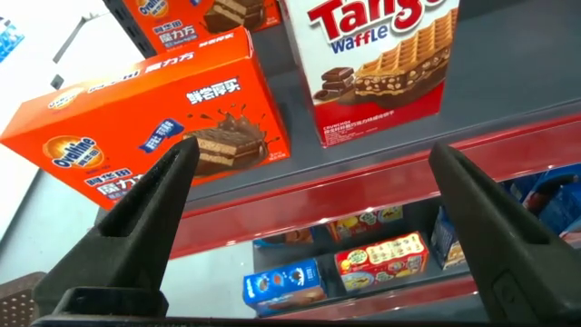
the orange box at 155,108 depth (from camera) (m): 0.190
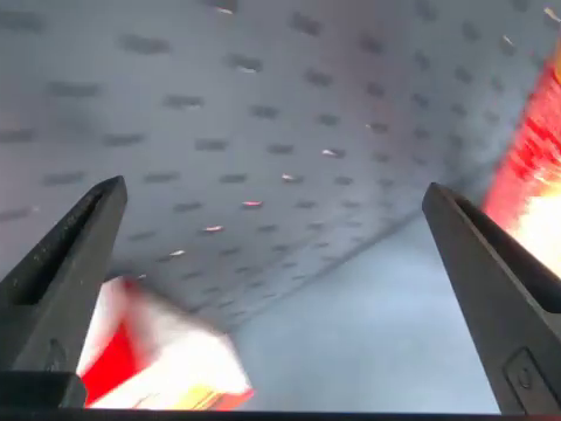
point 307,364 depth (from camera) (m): 0.264
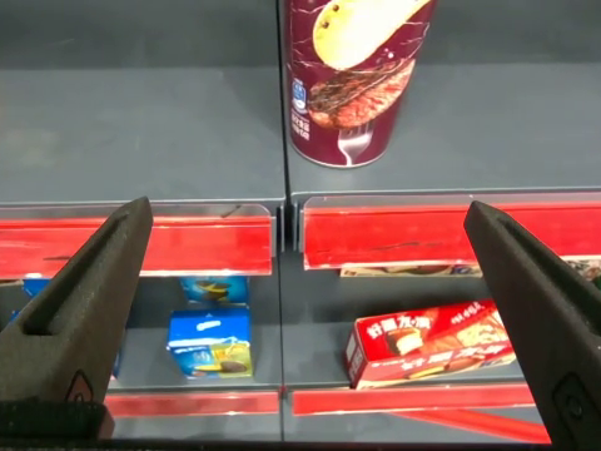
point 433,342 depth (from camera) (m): 0.507
